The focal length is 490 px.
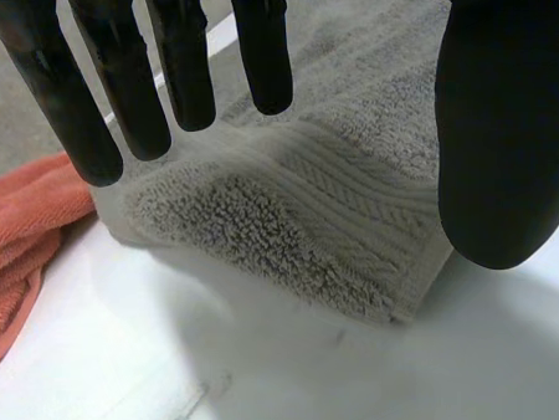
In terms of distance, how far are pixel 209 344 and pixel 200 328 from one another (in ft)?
0.037

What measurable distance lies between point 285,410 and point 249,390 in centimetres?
1.7

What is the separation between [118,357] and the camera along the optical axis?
201 mm

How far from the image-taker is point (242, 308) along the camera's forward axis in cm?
18.3

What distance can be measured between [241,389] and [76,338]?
0.115 m

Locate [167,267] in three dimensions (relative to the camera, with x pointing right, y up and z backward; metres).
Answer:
(-0.054, -0.028, -0.232)

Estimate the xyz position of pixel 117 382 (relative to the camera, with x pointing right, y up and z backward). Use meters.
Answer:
(-0.065, -0.069, -0.190)

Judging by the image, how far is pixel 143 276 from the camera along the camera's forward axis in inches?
9.40

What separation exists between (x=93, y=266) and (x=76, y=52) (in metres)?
0.443

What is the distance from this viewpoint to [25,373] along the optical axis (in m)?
0.233

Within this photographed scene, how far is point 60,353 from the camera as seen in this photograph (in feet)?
0.751

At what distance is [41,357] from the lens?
0.235 metres

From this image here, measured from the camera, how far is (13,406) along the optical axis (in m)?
0.217

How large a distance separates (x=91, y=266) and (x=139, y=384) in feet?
0.389

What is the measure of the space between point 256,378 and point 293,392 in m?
0.015

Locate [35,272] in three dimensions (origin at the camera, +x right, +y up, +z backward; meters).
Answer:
(-0.159, -0.041, -0.309)

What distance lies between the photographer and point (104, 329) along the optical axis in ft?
0.733

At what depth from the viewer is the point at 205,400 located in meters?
0.159
